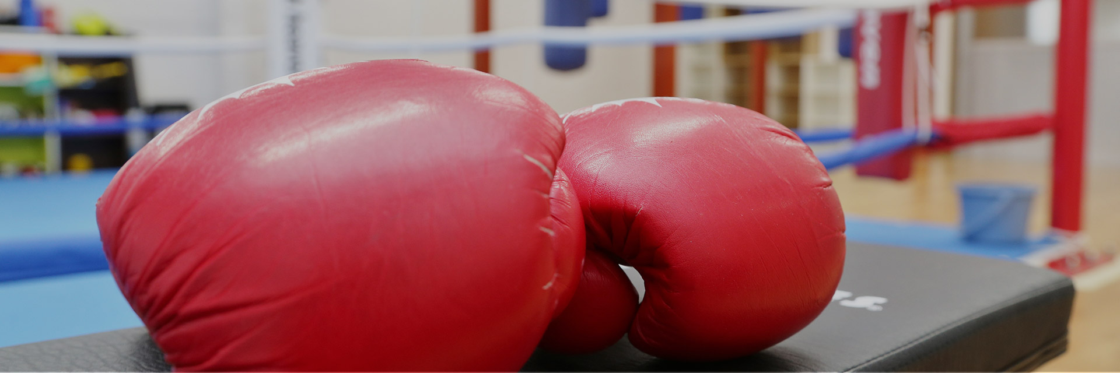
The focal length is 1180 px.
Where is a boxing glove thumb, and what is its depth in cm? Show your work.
Location: (594, 309)
Endpoints: (566, 353), (620, 268)
Apparent size = √((620 − 566)² + (353 − 268)²) = 101 px
Actual size ≈ 6.3 cm
Distance = focal length × actual size / apparent size = 1180 × 6.3 / 101 = 73.6 cm
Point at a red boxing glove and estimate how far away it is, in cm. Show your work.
Location: (707, 221)
Endpoints: (581, 109), (812, 319)
Apparent size = √((812 − 581)² + (319 − 109)²) = 312 px
Actual size ≈ 19.6 cm
Distance = focal length × actual size / apparent size = 1180 × 19.6 / 312 = 74.1 cm
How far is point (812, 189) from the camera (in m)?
0.759
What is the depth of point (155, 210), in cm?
66.4
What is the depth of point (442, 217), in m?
0.662
